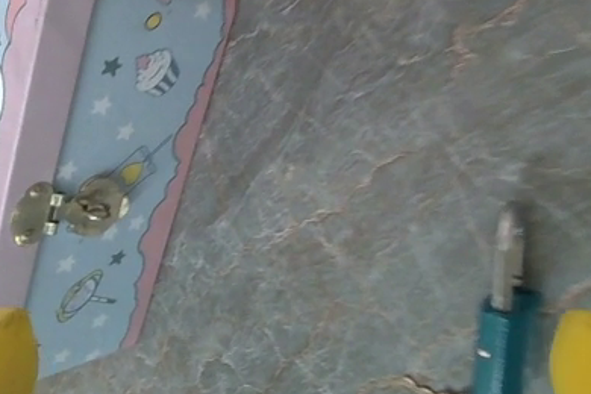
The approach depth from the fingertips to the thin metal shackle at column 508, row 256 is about 46 mm.
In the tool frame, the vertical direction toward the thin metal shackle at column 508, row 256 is down.
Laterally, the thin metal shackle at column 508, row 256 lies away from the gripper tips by 52 mm right.
